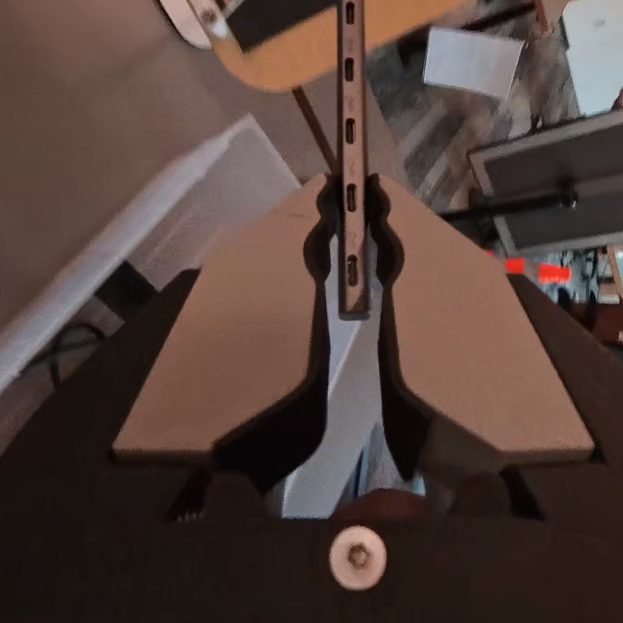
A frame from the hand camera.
Looking through the camera, the surface at (381, 351) is about 8.5 centimetres away.
Of the surface at (590, 480) and the surface at (288, 303), the camera is closer to the surface at (590, 480).
From the camera, the surface at (552, 236) is more distant than the surface at (359, 560) by 79.4 centimetres.
From where the picture was taken, the surface at (221, 477) is about 6.6 centimetres away.
In this image, the depth of the surface at (294, 402) is roughly 7.4 centimetres.
